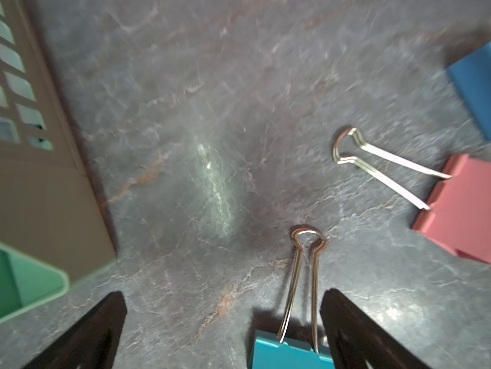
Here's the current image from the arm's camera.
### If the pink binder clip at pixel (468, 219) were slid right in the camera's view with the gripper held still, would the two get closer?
no

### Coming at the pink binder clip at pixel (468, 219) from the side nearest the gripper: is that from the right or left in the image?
left

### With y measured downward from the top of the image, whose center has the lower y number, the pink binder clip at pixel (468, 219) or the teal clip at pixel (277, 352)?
the pink binder clip

